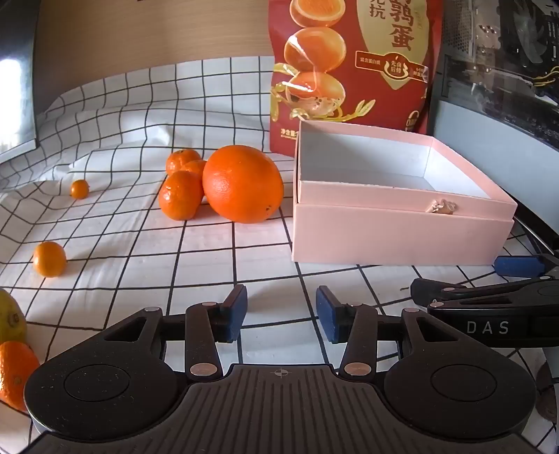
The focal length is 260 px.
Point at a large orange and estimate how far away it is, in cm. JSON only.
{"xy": [241, 180], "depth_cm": 20.7}
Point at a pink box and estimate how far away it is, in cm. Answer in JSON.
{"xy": [365, 188], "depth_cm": 16.6}
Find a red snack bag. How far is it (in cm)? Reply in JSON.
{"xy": [360, 62], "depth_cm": 29.2}
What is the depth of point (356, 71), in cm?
30.0
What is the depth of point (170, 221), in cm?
24.9
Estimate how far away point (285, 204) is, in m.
0.28
